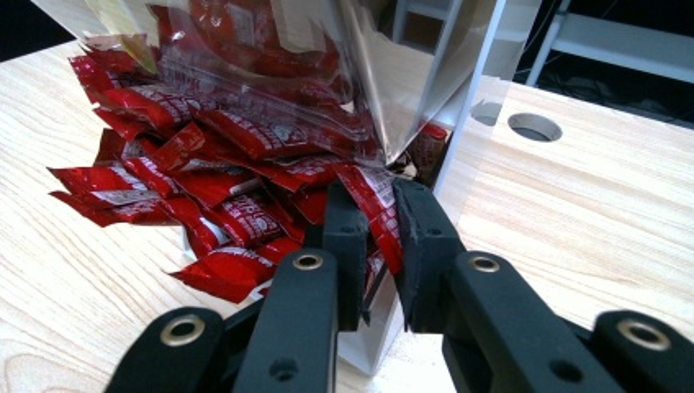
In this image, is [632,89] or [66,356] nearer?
[66,356]

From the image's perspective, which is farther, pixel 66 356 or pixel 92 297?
pixel 92 297

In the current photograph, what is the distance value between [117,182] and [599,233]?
289 millimetres

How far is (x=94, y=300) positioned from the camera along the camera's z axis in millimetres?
201

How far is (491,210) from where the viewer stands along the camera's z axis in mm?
260

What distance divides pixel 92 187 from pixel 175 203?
36 mm

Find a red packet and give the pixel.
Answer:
(372, 200)

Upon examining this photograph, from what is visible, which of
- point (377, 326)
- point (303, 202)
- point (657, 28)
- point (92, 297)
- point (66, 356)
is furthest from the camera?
point (657, 28)

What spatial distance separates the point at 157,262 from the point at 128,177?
0.322 ft

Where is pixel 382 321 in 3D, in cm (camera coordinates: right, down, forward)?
(1.5, 5.4, 15.3)

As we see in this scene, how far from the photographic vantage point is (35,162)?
0.284 metres

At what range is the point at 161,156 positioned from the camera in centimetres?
11.0

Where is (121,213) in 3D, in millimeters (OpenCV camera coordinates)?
(-70, 5, 110)

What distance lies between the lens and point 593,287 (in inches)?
8.50

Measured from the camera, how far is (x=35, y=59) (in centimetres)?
41.6

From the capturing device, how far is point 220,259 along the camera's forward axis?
0.113m

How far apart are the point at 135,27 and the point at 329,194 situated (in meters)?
0.080

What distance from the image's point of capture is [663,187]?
284 millimetres
